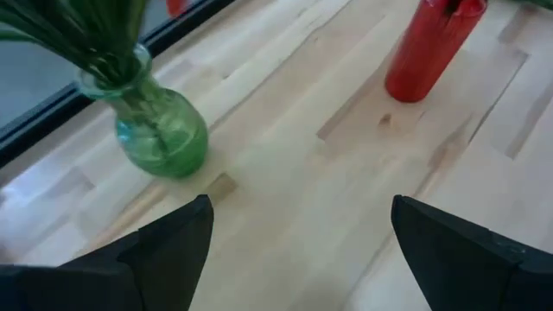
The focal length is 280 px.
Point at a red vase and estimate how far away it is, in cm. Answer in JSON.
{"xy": [438, 30], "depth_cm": 24.2}
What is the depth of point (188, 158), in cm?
25.8
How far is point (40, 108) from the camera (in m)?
0.31
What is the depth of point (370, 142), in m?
0.30
